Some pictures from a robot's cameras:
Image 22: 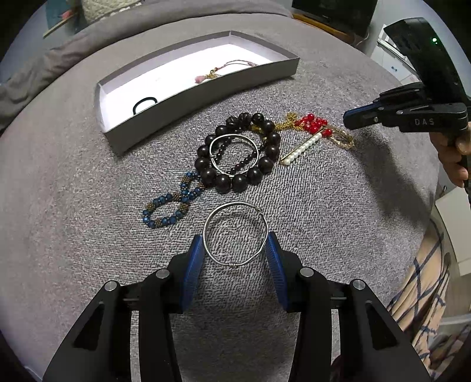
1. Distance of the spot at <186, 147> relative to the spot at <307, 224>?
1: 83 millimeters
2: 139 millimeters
2
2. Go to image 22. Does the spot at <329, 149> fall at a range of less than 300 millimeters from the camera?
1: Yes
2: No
1
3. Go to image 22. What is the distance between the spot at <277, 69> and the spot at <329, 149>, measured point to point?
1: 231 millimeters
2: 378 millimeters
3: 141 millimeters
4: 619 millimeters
3
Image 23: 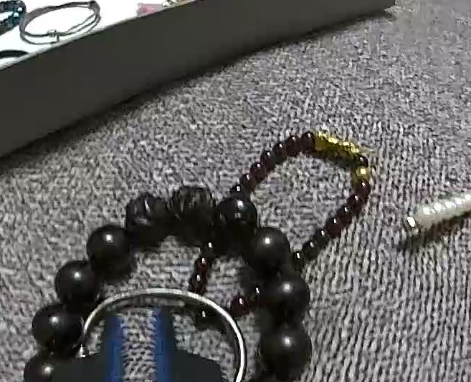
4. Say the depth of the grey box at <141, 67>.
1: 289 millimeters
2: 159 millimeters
2
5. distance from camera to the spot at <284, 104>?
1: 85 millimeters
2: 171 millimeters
2
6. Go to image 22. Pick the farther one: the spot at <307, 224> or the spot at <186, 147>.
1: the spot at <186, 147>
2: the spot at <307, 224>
1
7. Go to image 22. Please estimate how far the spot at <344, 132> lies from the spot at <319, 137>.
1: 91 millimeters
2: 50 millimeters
2
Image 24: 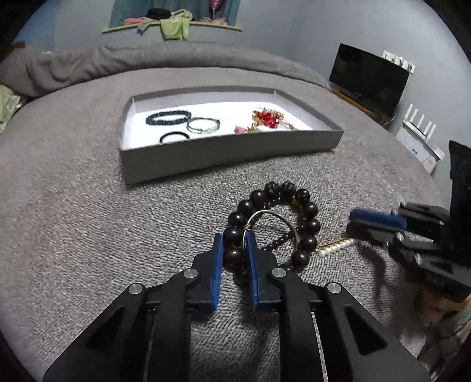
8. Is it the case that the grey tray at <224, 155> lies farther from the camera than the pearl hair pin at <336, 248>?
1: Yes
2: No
1
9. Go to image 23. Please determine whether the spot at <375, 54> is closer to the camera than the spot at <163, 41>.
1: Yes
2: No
2
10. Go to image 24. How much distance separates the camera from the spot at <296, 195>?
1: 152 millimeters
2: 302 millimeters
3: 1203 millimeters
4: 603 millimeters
1
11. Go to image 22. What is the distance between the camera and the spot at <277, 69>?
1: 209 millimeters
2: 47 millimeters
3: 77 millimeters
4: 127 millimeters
1
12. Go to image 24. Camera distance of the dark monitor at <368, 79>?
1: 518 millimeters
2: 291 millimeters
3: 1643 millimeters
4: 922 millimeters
4
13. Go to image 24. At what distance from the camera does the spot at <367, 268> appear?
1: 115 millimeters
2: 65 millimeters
1
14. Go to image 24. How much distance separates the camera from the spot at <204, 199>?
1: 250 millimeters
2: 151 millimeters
2
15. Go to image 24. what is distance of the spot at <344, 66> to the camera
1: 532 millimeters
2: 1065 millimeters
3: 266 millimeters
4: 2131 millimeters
2
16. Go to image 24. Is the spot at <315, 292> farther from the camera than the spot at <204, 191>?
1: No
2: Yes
1
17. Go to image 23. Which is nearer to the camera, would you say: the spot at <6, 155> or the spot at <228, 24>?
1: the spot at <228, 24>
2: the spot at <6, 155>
2
